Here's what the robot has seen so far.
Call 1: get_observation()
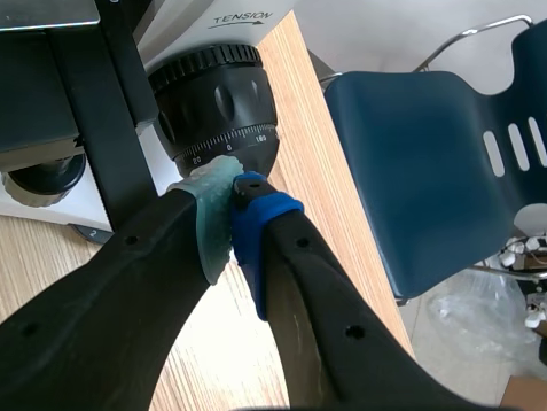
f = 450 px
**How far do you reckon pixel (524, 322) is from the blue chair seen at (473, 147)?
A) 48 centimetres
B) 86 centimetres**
B

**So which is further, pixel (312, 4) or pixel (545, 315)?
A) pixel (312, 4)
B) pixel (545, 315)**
B

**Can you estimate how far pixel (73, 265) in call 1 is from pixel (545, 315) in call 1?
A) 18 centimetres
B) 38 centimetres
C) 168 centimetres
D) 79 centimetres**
C

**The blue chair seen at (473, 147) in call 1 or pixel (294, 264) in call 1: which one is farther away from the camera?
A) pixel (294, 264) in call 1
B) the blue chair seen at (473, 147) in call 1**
B

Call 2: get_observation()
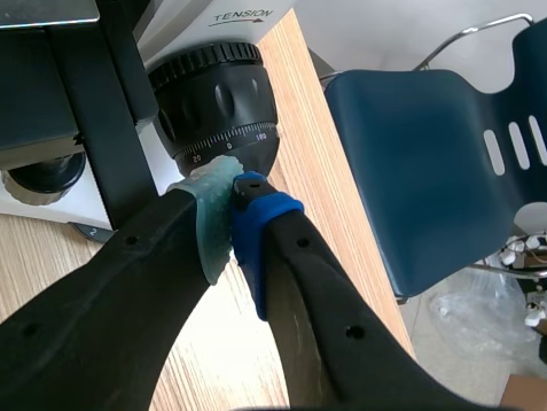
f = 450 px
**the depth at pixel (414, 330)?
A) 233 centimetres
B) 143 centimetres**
B

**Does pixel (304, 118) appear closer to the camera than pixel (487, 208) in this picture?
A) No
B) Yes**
B

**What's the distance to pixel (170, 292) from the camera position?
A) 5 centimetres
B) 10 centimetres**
B

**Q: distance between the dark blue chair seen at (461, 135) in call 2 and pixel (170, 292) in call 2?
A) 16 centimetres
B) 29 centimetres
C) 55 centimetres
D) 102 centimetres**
D

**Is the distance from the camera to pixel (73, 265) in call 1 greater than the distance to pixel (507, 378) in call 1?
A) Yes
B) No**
B

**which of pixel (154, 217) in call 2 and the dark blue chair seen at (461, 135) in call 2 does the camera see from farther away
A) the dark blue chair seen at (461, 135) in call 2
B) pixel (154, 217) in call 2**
A

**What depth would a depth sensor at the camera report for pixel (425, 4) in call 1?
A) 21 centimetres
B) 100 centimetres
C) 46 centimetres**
B

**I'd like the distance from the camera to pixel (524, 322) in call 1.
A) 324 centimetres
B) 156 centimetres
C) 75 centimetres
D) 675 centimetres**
B

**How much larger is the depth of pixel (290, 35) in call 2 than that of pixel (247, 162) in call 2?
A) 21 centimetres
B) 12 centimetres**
A

